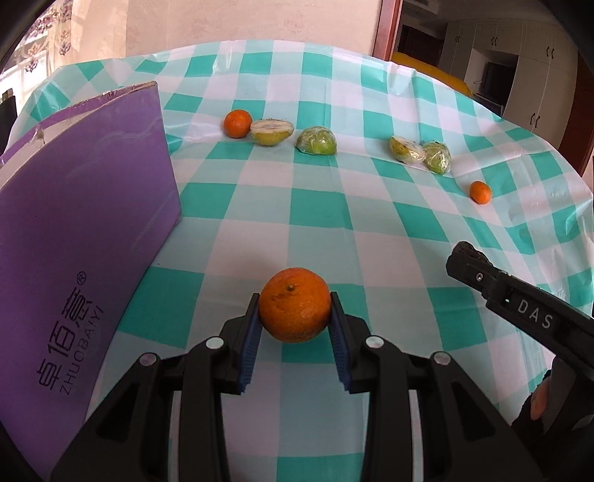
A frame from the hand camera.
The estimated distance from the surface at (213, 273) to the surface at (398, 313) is 0.133 meters.
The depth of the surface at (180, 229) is 0.177 meters.
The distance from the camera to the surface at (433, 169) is 0.321 meters.
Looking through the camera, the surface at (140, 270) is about 0.136 meters away.
